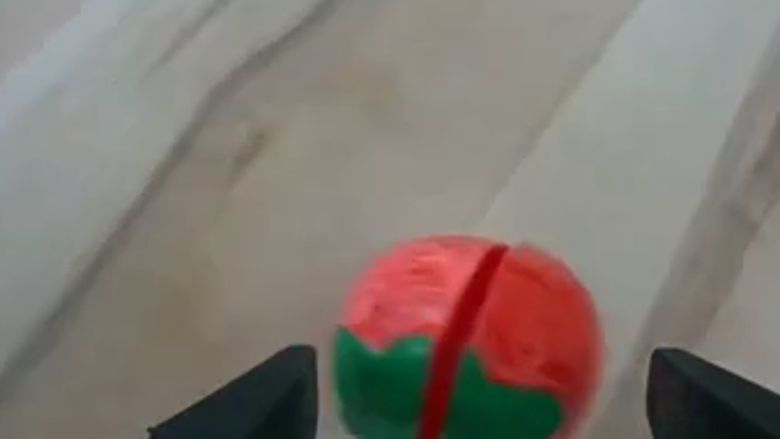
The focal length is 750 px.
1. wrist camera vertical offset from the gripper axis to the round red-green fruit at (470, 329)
up by 0.7 centimeters
